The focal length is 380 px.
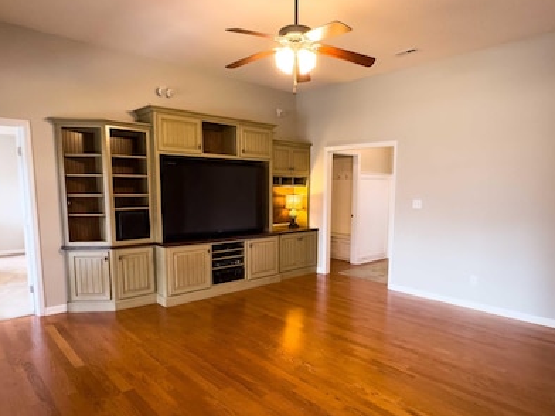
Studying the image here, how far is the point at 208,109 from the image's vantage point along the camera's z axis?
550 cm

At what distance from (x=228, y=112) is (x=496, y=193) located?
12.2 feet

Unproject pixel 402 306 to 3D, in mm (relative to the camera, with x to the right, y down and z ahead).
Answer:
(1521, 1205, 4471)

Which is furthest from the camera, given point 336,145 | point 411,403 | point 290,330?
point 336,145

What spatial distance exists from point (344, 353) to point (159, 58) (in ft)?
13.4

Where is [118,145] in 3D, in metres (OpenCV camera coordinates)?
(-1.88, -0.72, 4.68)

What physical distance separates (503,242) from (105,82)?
4876mm

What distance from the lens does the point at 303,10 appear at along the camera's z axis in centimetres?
346

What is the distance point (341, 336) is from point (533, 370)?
158cm

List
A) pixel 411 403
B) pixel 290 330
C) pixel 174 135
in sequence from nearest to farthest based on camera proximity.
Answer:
pixel 411 403
pixel 290 330
pixel 174 135

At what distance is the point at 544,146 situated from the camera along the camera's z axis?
3.85 meters

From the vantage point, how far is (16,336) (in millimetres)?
3631

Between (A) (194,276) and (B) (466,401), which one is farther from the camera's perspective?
(A) (194,276)

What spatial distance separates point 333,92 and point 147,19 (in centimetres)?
301

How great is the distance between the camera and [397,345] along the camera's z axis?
332cm

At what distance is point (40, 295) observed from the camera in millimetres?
4187

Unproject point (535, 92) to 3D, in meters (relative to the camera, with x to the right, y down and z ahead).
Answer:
(2.65, -1.16, 3.90)

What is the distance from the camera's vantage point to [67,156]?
4.33m

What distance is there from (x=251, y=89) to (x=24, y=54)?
2.87m

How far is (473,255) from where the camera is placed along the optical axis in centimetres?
440

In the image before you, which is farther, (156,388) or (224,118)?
(224,118)

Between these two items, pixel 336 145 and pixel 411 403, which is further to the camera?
pixel 336 145

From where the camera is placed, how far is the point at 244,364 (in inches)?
118
